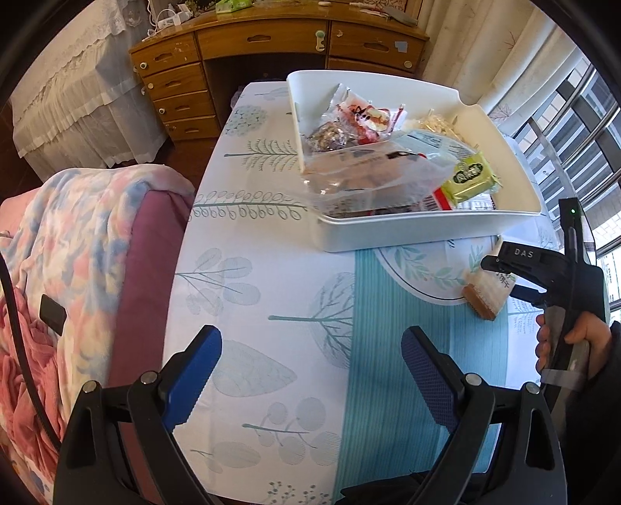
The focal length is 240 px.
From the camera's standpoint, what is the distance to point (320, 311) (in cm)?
24.1

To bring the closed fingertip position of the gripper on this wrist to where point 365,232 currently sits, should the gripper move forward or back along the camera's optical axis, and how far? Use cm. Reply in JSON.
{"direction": "forward", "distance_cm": 7.5}

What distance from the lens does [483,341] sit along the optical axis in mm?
231

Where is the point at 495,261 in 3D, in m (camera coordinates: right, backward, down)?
(0.194, -0.194, -0.002)

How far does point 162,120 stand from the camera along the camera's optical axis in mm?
906

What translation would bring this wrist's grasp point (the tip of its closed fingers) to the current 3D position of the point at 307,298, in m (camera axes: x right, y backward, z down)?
(-0.001, -0.114, 0.001)

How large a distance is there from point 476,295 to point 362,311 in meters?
0.135

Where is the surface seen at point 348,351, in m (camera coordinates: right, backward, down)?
(0.040, -0.228, 0.089)

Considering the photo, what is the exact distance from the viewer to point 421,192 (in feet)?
0.474

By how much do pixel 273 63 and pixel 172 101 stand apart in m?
0.560

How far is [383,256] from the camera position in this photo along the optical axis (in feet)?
0.858

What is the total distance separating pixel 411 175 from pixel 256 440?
0.273m

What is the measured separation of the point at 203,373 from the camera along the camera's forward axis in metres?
0.090

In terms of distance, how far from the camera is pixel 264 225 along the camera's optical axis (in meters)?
0.269

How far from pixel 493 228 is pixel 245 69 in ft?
4.483

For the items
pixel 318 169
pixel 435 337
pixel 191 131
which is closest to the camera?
pixel 318 169

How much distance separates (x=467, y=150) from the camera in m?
0.225

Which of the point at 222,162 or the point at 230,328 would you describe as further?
the point at 222,162

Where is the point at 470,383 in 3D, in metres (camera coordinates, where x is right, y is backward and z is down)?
(0.059, -0.065, 0.044)

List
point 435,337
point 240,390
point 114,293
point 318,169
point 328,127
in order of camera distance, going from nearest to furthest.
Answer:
point 318,169 < point 240,390 < point 435,337 < point 328,127 < point 114,293

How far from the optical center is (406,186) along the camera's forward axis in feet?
0.456

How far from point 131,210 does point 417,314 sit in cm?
53.6

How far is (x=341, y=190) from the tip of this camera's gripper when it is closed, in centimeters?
8.4

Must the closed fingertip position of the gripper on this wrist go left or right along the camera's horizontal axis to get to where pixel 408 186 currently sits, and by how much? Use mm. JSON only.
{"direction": "right", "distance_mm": 64}

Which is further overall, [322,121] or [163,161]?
[163,161]

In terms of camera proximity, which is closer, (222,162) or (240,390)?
(240,390)

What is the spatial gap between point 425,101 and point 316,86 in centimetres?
18.6
